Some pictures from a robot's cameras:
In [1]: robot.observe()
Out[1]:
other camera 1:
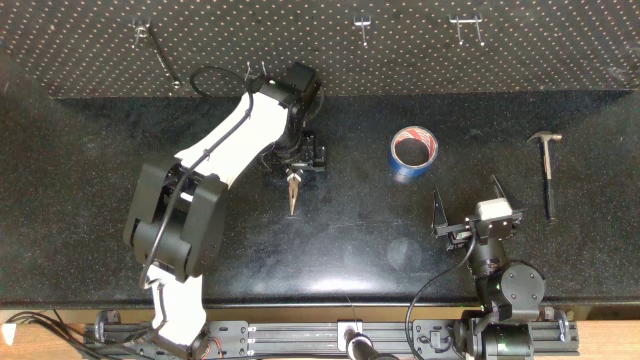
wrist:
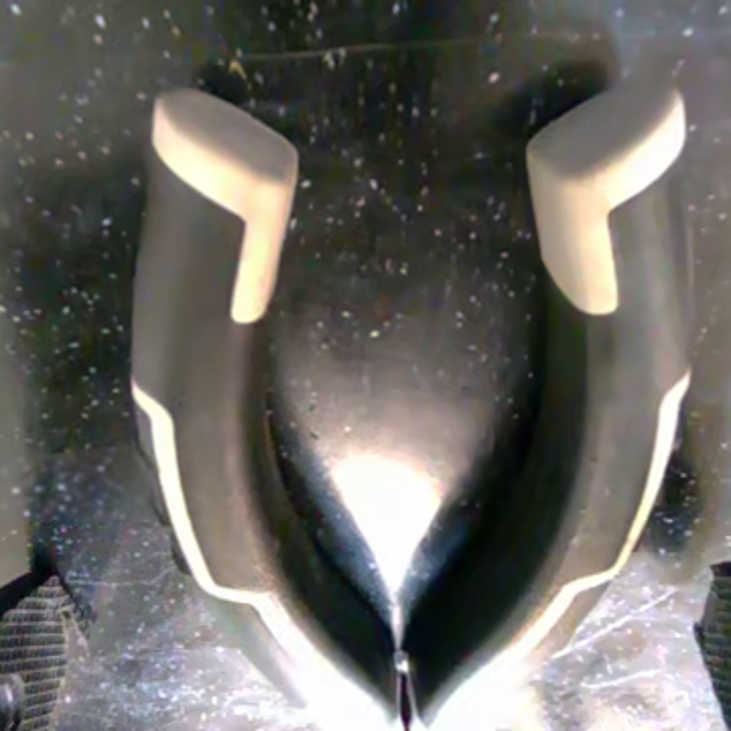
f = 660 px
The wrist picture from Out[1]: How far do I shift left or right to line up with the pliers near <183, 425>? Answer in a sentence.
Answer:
The lateral move that lines the hand up with the pliers near <183, 425> is 0.7 inches to the left.
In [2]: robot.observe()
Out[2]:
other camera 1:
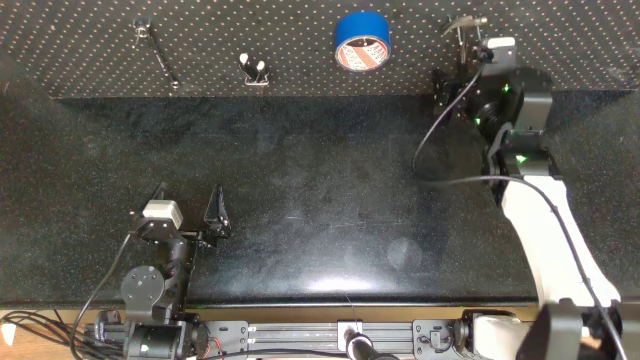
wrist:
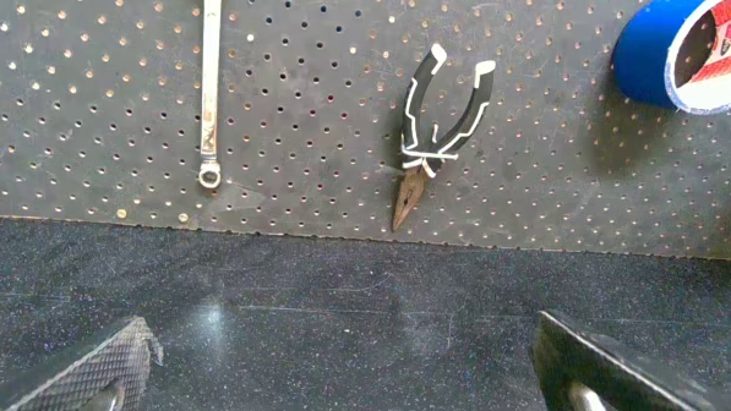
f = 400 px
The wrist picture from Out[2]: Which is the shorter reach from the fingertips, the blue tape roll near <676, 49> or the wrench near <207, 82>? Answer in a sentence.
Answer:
Of the blue tape roll near <676, 49> and the wrench near <207, 82>, the manipulator's fingertips sit nearer to the wrench.
